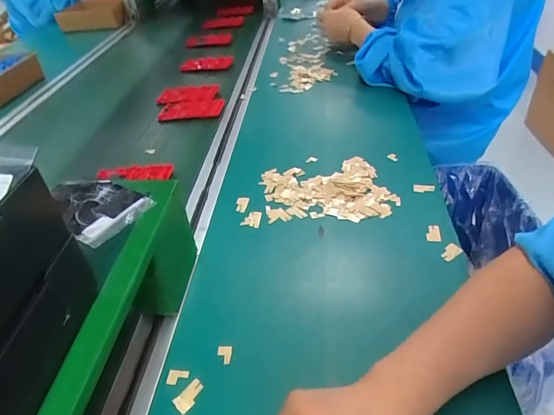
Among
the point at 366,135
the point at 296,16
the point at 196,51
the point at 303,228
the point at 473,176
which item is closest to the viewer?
the point at 303,228

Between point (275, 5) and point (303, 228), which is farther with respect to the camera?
point (275, 5)

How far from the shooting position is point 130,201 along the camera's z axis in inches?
14.51

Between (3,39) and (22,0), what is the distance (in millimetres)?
1284

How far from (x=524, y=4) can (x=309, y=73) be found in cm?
40.1

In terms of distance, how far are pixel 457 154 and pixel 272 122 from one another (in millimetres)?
440

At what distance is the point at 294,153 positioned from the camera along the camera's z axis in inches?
35.92

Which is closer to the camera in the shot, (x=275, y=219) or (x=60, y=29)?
(x=275, y=219)

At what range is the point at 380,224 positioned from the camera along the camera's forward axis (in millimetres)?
491

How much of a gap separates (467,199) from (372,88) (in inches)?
11.39

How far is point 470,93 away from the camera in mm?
747

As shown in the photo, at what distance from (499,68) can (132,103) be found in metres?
0.803

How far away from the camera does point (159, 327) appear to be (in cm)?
39.0

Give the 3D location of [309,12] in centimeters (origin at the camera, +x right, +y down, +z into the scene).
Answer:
(9.7, -59.1, 119.2)

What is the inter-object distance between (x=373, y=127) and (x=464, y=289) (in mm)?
559

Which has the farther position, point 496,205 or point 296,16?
point 296,16

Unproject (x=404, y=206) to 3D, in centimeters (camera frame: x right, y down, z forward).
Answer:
(16.5, -0.1, 50.9)

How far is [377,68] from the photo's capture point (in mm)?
745

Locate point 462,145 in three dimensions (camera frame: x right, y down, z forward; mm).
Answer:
(422, -141, 896)

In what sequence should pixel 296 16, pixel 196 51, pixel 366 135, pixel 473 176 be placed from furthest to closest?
1. pixel 296 16
2. pixel 196 51
3. pixel 366 135
4. pixel 473 176

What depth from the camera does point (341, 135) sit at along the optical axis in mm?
882

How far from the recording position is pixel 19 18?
1.417 metres

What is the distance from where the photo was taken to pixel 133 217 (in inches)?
13.96
